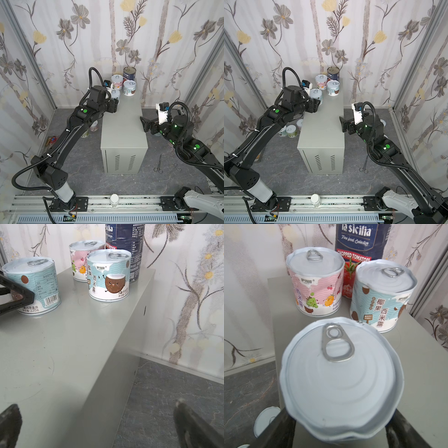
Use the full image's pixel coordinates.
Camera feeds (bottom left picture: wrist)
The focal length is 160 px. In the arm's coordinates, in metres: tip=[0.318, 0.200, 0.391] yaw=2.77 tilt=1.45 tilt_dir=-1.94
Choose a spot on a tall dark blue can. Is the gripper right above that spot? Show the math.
Tall dark blue can: pixel (126, 240)
Going straight down, the gripper lands at: (97, 439)
Offset right in the image ≈ 0.056 m
Offset up in the image ≈ 0.248 m
Image right, in the arm's axes = (cos(yaw), sin(yaw)) = (cos(2.77), sin(2.77)) = (-0.932, 0.363)
Image up, in the arm's axes = (-sin(yaw), cos(yaw)) = (-0.363, -0.932)
Move = offset right × image right + offset up × image up = 0.056 × (-0.932, 0.363) + 0.248 × (-0.363, -0.932) = (-0.142, -0.211) m
Goal = tip + move = (0.318, 0.200) + (-0.142, -0.211) = (0.176, -0.011) m
Length of the move = √((-0.142)² + (-0.211)²) = 0.254 m
Lined up (within 0.02 m)? 0.254 ≥ 0.02, so no
